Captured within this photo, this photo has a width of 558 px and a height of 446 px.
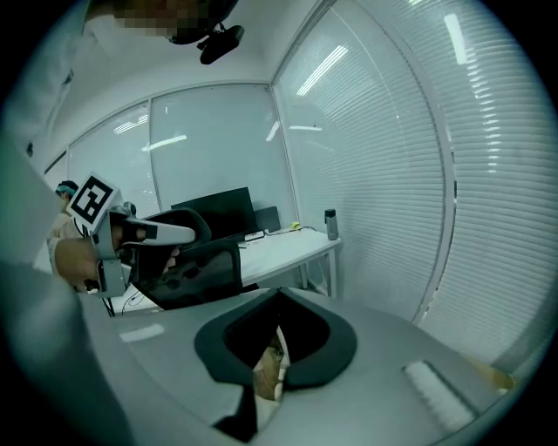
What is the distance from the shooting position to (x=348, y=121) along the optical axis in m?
0.579

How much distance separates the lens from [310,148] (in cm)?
93.4

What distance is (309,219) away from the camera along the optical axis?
48.70 inches

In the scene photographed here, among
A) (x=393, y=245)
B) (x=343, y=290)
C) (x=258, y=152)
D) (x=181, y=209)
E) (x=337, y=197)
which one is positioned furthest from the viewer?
(x=258, y=152)

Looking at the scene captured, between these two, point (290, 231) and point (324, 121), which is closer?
point (324, 121)

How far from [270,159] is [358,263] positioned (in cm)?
118.0

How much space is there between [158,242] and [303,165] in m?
1.152

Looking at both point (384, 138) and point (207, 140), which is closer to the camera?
point (384, 138)

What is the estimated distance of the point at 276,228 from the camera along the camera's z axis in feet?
4.190

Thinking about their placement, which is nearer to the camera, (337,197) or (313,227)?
(337,197)

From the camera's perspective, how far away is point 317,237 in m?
0.946

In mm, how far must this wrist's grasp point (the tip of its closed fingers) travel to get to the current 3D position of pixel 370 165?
755

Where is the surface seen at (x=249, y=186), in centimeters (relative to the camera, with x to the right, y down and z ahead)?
(-26.9, -35.2, 118.8)

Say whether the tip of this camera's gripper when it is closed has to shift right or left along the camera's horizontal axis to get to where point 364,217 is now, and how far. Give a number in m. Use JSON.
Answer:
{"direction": "right", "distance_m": 0.505}

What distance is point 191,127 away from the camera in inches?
35.92

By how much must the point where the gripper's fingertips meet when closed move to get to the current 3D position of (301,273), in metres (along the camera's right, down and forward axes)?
(0.264, 0.502, 1.336)

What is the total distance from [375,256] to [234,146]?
140.1 cm

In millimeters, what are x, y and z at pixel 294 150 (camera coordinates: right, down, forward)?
(146, -699, 1139)

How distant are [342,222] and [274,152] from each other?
0.932 m

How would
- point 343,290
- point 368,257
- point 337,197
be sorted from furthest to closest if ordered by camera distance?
1. point 343,290
2. point 337,197
3. point 368,257

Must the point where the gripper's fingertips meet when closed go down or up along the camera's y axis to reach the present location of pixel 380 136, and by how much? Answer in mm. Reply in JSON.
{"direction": "up", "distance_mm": 470}

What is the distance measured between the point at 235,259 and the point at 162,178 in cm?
106.6

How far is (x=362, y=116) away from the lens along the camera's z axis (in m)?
0.495

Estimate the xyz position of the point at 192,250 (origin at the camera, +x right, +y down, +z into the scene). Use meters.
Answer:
(-0.300, 0.090, 0.406)

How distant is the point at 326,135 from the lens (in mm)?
755

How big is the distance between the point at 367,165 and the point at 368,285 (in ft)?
2.462

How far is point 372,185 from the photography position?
0.591 m
